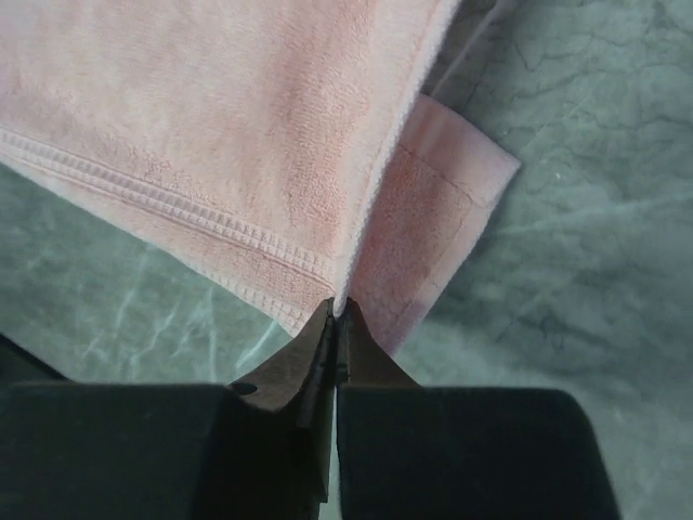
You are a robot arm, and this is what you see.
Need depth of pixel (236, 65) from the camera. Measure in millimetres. 157 mm.
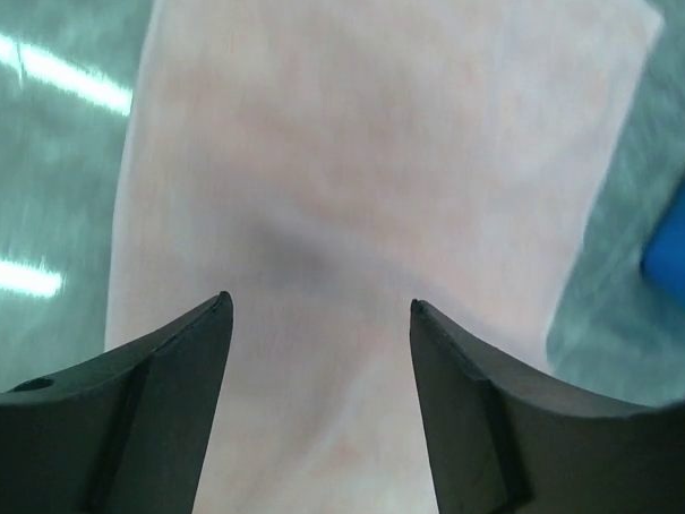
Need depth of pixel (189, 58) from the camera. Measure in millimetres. 220 mm.
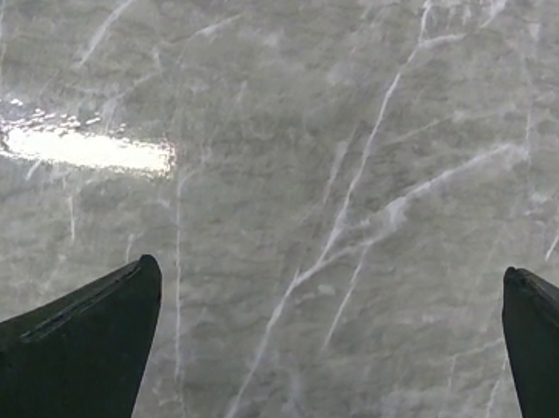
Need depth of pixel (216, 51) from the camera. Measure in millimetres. 304 mm.
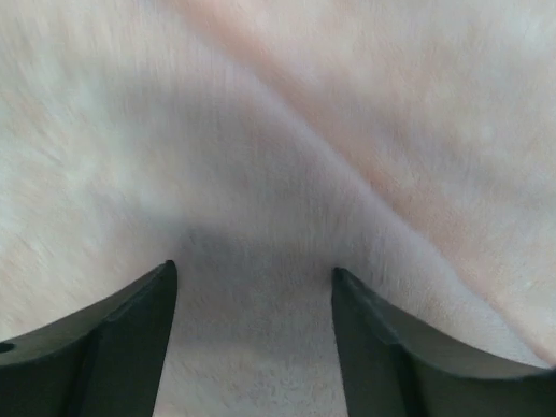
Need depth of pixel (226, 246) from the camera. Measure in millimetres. 155 mm.
